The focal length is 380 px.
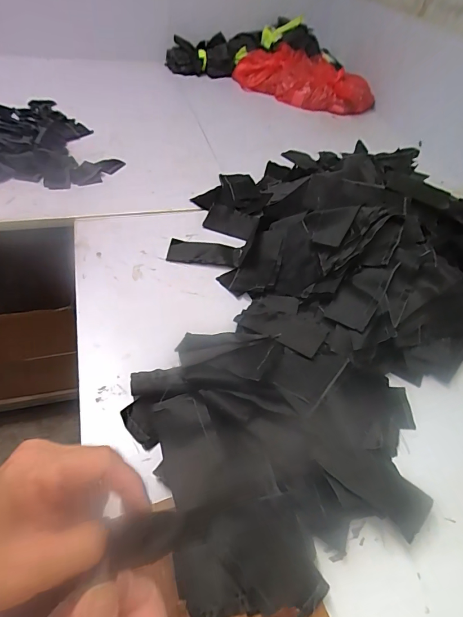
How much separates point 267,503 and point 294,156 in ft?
2.162

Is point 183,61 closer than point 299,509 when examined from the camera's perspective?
No

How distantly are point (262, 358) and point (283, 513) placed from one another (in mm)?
150

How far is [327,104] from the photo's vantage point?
1119 millimetres

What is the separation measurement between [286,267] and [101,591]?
1.499ft

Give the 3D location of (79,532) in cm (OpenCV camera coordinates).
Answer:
(-7.3, 10.8, 18.3)

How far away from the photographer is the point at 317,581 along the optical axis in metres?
0.313

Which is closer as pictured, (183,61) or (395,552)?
(395,552)

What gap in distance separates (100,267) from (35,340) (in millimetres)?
453

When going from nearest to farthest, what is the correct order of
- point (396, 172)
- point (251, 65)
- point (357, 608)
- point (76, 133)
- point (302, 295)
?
point (357, 608) → point (302, 295) → point (396, 172) → point (76, 133) → point (251, 65)

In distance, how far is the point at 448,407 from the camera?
1.561 ft

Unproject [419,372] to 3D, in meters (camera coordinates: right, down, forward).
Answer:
(0.242, 0.083, 0.491)

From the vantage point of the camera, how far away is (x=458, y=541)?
14.51 inches

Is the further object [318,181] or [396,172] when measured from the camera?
[396,172]

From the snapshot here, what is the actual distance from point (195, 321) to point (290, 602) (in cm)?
32.2

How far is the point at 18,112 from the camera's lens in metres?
0.942

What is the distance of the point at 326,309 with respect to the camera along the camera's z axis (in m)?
0.513

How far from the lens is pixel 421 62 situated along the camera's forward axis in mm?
1225

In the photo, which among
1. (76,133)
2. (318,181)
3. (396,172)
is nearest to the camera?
(318,181)

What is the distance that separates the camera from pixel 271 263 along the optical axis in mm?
571

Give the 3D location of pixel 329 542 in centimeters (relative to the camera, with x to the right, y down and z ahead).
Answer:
(9.0, 21.5, 34.9)

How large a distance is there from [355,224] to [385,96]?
905mm

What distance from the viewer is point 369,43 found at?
47.16 inches
